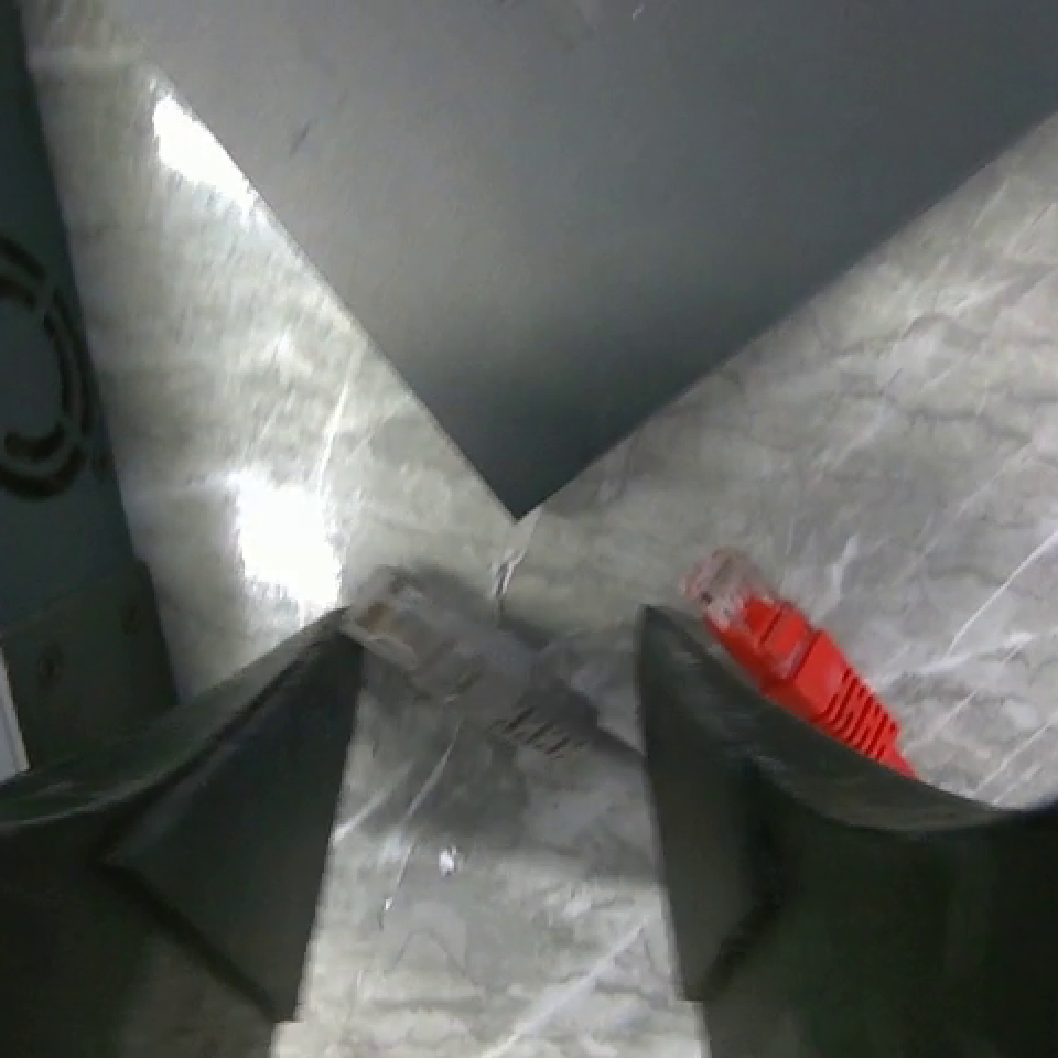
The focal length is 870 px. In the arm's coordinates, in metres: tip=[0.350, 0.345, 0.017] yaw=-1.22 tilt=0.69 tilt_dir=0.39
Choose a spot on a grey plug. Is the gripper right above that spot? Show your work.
Grey plug: pixel (466, 662)
Where the gripper would land: (495, 632)
Gap right in the image ≈ -0.003 m
Gap up in the image ≈ 0.000 m
Image right, in the arm's axes = (cos(yaw), sin(yaw)) = (cos(-1.22), sin(-1.22)) = (0.344, -0.939)
Image up, in the arm's axes = (-sin(yaw), cos(yaw)) = (0.939, 0.344)
Move = gap right * image right + gap up * image up = -0.003 * (0.344, -0.939) + 0.000 * (0.939, 0.344) = (-0.001, 0.003) m
New position = tip + move = (0.350, 0.345) + (-0.001, 0.003) = (0.349, 0.348) m
Length of the move = sqrt((-0.001)^2 + 0.003^2) = 0.003 m
Lined up (within 0.02 m)? 0.003 < 0.02, so yes
